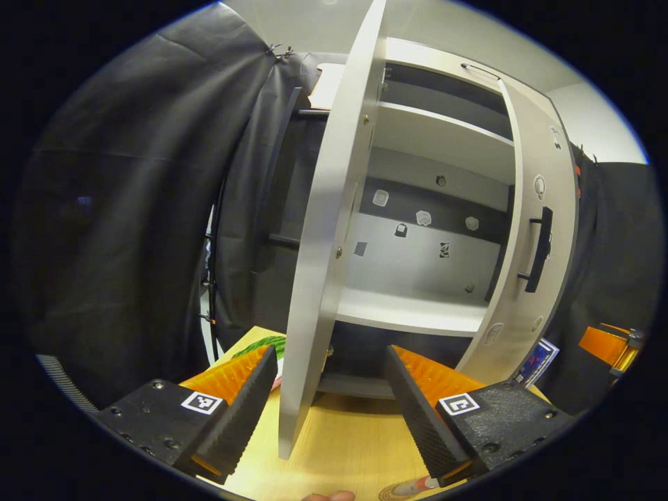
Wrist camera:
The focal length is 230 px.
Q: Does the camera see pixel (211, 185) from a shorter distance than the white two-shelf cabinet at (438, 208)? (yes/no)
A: yes
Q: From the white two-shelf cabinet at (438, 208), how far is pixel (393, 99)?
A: 42.2 centimetres
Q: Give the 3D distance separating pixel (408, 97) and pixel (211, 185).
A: 63.9 centimetres
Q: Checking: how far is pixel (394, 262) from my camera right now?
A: 64.5 centimetres
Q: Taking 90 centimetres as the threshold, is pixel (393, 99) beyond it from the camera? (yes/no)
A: no
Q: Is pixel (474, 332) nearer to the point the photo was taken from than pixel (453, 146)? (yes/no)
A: yes
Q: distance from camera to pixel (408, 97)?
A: 48.7 centimetres
